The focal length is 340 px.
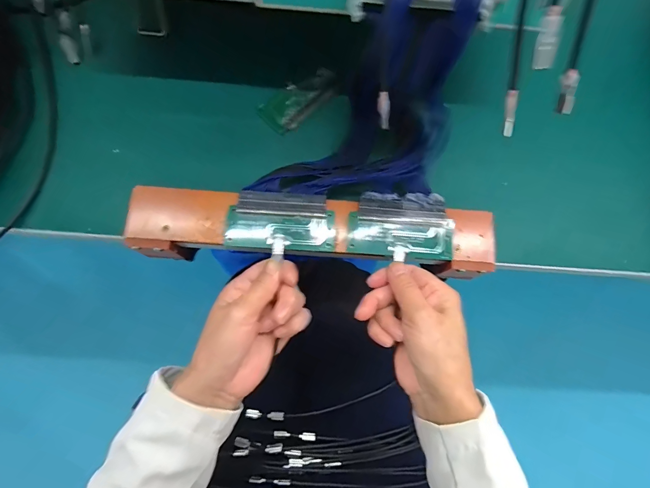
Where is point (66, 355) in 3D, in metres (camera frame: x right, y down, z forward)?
(-1.108, 0.475, 1.451)

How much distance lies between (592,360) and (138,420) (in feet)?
5.237

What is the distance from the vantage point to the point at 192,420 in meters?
0.259

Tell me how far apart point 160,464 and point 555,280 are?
154.2cm

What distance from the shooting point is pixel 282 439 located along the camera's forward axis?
0.375m

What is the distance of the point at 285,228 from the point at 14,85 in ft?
0.930

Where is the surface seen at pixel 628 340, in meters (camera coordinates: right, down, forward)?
(1.099, 0.346, 1.224)

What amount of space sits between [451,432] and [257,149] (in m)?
0.305

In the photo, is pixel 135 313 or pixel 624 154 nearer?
pixel 624 154

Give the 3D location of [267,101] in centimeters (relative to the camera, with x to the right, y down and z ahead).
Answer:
(-5.9, -14.5, 34.6)

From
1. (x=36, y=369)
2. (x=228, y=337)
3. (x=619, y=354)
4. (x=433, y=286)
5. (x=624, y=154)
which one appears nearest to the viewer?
(x=228, y=337)

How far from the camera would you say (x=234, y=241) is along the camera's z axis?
30.8cm

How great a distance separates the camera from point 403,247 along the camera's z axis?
311 mm

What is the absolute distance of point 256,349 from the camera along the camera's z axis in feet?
0.946

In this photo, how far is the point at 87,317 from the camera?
1.405 meters

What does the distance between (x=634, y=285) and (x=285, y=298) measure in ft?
4.832

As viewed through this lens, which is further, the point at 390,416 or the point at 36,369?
the point at 36,369

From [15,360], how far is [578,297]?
7.467ft

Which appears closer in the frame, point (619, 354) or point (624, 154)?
point (624, 154)

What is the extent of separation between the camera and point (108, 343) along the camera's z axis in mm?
1499

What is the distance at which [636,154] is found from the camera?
0.362 m

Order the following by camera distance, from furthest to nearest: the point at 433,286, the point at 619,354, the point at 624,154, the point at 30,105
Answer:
the point at 619,354 > the point at 624,154 > the point at 30,105 > the point at 433,286

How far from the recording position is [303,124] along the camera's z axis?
34.2cm
